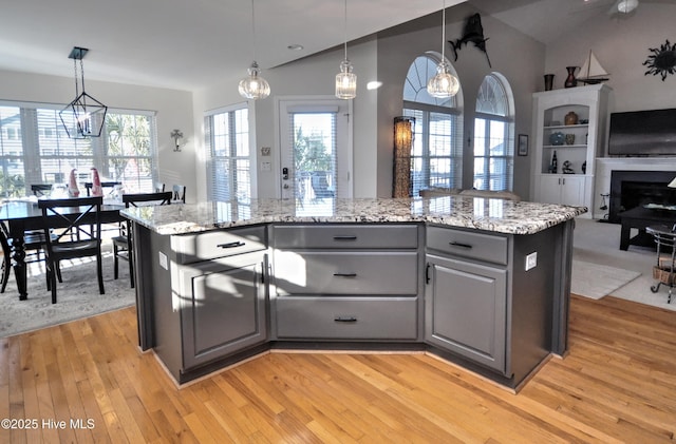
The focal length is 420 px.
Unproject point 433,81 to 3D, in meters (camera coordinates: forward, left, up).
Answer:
(2.84, -0.64, 0.94)

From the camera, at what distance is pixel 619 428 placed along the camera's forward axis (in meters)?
1.95

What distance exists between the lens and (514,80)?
804cm

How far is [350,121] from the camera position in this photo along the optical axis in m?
5.67

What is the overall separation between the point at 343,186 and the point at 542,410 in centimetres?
411

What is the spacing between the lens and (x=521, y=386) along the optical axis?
7.56ft

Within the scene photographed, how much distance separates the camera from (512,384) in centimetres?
228

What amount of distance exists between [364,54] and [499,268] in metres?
4.09

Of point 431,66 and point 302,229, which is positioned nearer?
point 302,229

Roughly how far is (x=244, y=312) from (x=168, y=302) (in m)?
0.43

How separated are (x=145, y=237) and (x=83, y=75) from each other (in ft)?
16.4

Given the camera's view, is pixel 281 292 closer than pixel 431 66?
Yes

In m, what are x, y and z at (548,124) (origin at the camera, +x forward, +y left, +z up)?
(8.75, -4.35, 2.01)

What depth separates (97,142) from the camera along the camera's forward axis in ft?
22.2

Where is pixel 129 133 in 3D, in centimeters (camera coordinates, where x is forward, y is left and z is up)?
(707, 348, 148)

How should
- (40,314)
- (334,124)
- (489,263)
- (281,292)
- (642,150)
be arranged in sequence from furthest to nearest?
(642,150) → (334,124) → (40,314) → (281,292) → (489,263)

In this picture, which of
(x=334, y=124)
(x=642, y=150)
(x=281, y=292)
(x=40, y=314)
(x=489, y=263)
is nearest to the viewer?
(x=489, y=263)

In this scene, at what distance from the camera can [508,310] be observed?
2191 millimetres

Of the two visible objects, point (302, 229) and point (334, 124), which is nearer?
point (302, 229)

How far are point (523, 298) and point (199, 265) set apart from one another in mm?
1755

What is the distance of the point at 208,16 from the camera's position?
149 inches

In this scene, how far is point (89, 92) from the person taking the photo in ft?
21.7

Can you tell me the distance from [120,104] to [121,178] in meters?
1.20
